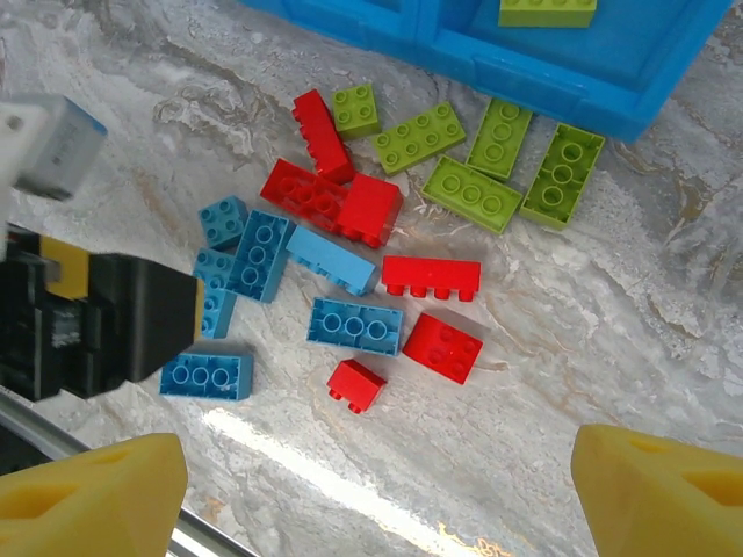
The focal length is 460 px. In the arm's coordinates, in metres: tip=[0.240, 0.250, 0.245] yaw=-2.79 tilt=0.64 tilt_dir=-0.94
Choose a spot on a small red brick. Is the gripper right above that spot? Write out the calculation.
Small red brick: pixel (354, 384)
Spot straight below the gripper: (443, 384)
Offset right in the image ≈ -0.055 m
Offset up in the image ≈ 0.002 m
Image right, in the arm's axes = (cos(yaw), sin(yaw)) = (cos(-2.79), sin(-2.79)) = (-0.939, -0.344)
Image up, in the arm's axes = (-sin(yaw), cos(yaw)) = (0.344, -0.939)
Move = offset right × image right + offset up × image up = -0.055 × (-0.939, -0.344) + 0.002 × (0.344, -0.939) = (0.052, 0.017) m
New position = tip + move = (0.240, 0.250) + (0.052, 0.017) = (0.292, 0.267) m
Length of the move = √(0.052² + 0.017²) = 0.055 m
Lined up (within 0.02 m)? 0.055 ≥ 0.02, so no
